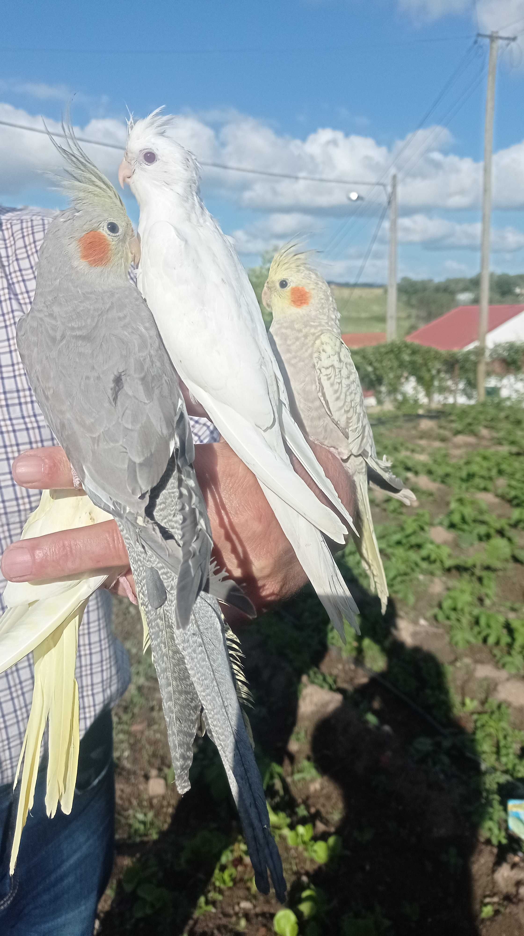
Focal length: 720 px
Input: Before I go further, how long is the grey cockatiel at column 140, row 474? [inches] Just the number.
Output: 12.6
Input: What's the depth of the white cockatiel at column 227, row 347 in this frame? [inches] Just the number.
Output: 12.0
